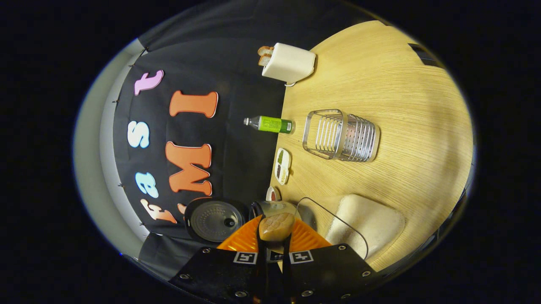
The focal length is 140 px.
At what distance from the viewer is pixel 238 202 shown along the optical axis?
461 mm

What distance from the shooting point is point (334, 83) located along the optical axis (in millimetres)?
284

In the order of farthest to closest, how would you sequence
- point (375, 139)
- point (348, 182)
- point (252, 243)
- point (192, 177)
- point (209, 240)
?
1. point (192, 177)
2. point (209, 240)
3. point (348, 182)
4. point (375, 139)
5. point (252, 243)

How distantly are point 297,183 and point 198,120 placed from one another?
2.037 feet

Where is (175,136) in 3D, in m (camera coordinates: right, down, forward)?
(-0.559, -0.127, 0.627)

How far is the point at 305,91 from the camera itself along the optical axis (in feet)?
1.481

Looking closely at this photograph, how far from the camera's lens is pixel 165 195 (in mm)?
705

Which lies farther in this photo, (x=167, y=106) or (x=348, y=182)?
(x=167, y=106)

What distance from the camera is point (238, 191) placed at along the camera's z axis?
84.1 centimetres

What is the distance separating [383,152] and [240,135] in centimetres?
67.8

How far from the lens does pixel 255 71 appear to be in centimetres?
62.2

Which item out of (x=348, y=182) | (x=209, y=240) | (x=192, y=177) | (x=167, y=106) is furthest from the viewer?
(x=192, y=177)

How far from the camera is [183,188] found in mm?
726

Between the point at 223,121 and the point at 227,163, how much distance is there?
274 mm

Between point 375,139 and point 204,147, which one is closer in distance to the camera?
point 375,139

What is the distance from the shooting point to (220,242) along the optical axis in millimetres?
374

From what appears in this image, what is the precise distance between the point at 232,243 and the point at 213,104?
738 mm

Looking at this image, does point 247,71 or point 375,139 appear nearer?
point 375,139

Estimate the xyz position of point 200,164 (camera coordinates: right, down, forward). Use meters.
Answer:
(-0.424, 0.059, 0.715)

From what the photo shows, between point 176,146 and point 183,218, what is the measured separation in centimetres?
66.6

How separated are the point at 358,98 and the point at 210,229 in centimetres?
61.7

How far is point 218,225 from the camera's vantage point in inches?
16.04

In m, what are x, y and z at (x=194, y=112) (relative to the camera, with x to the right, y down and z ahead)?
(-0.429, -0.266, 0.621)
